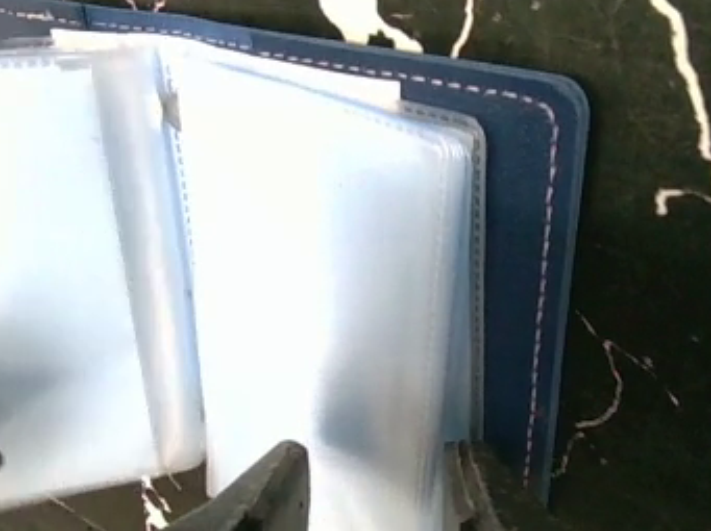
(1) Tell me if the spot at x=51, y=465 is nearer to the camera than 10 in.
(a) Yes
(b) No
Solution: a
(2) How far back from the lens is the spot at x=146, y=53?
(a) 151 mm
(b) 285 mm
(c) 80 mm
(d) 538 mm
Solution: a
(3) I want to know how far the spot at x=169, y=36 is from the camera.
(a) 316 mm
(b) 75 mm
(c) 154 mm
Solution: c
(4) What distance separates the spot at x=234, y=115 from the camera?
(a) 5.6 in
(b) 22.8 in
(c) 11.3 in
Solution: a
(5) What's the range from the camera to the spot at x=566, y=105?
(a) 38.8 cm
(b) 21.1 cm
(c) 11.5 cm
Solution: c
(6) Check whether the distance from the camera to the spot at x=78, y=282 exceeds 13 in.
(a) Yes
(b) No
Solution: b
